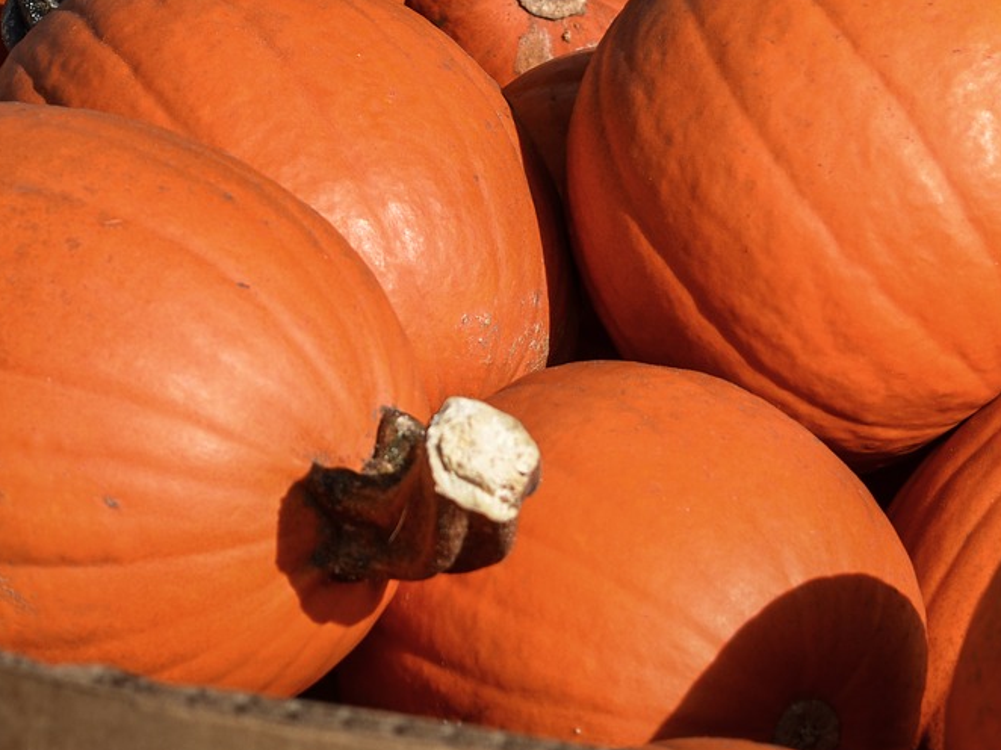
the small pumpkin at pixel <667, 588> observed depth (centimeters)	81.5
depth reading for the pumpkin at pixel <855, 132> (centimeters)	87.9
